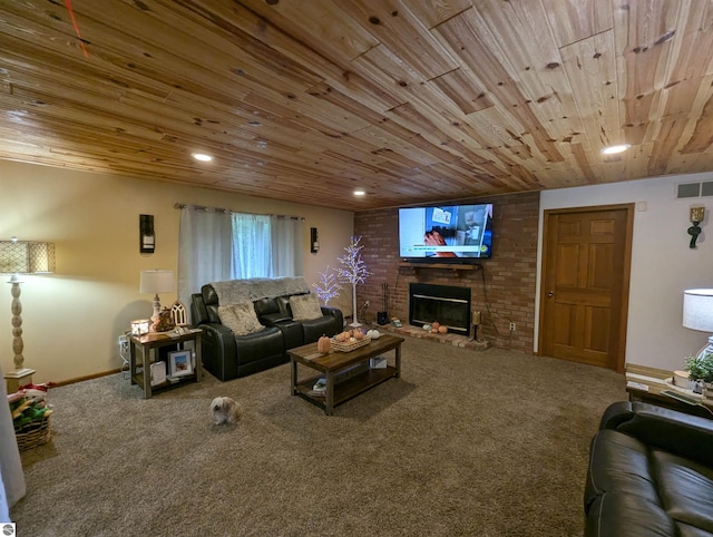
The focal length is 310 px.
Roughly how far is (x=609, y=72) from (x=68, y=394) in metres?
4.74

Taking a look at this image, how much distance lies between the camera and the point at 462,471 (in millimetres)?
1994

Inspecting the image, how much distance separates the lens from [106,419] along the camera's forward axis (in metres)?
2.58

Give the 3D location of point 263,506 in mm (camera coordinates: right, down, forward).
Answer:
(-516, 1319, 1716)

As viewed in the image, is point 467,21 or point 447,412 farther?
point 447,412

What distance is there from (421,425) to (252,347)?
2.06 m

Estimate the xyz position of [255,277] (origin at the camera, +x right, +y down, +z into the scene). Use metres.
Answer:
(-1.52, 0.14, 4.68)

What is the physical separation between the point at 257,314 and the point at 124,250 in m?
1.73

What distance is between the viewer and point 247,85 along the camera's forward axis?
1506 millimetres

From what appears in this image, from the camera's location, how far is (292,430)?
8.00 feet

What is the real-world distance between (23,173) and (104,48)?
279cm

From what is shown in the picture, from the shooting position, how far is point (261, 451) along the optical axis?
2178 millimetres

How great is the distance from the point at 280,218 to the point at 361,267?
198 cm

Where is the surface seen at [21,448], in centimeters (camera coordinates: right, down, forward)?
(-232, 125, 214)

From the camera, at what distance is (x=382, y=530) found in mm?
1567

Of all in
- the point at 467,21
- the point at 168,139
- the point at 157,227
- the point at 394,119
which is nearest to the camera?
the point at 467,21

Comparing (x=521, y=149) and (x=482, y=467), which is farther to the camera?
(x=521, y=149)

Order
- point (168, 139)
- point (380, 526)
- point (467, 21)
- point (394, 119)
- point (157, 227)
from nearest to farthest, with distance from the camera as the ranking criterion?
point (467, 21), point (380, 526), point (394, 119), point (168, 139), point (157, 227)

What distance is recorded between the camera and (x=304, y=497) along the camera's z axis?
70.0 inches

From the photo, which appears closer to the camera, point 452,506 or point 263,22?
point 263,22

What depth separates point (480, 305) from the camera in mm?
4777

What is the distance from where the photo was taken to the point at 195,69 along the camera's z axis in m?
1.38

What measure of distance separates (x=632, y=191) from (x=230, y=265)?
16.9ft
